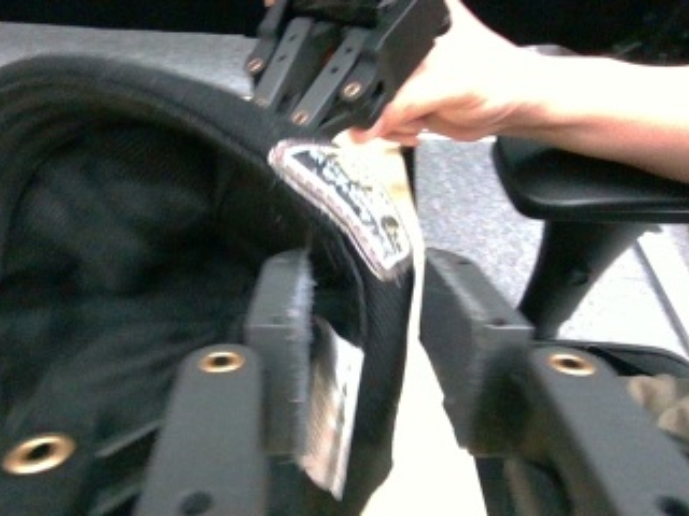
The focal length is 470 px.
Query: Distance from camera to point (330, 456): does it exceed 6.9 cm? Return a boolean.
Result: True
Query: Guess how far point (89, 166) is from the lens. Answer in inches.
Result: The depth is 6.8 in.
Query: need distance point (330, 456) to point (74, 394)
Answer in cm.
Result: Around 13.2 cm.
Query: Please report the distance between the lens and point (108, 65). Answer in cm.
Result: Estimated at 12.1 cm.
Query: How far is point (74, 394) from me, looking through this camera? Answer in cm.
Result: I'd say 18.4 cm.
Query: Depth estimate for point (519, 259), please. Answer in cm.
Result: 115.5 cm from the camera.
